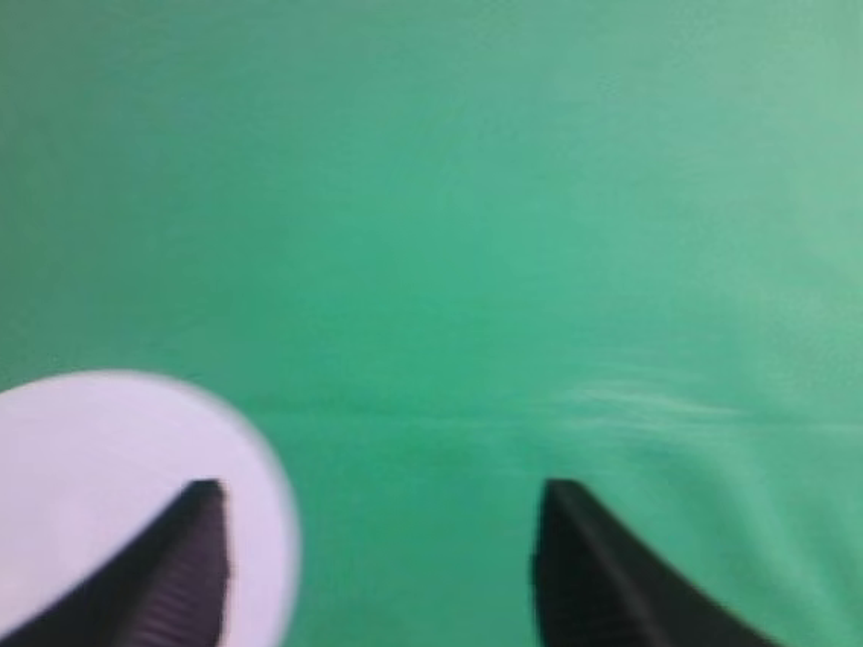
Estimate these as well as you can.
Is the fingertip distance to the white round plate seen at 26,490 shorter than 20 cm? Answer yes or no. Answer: Yes
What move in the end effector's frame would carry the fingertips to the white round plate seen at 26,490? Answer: 9.3 cm left, then 3.4 cm down, then 6.7 cm forward
